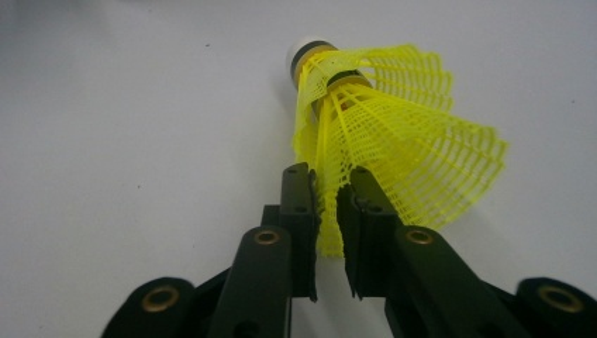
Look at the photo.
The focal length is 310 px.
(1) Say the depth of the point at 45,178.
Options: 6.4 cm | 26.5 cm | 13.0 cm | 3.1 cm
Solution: 13.0 cm
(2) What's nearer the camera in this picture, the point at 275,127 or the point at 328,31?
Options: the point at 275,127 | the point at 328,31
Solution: the point at 275,127
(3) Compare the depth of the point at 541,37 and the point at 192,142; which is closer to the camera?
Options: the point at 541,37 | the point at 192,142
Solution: the point at 192,142
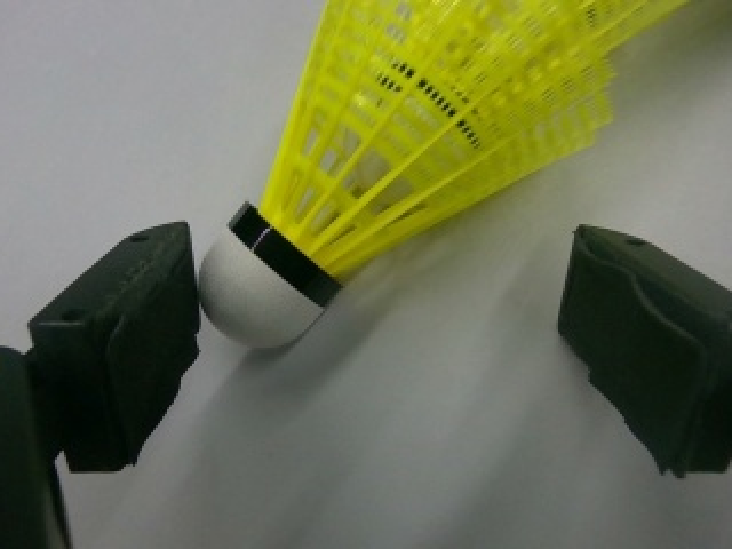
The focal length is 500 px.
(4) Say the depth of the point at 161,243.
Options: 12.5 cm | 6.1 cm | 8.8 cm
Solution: 8.8 cm
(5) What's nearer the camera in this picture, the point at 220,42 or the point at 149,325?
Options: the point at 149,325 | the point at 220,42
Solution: the point at 149,325
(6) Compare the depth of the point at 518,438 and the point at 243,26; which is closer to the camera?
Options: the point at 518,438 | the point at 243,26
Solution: the point at 518,438
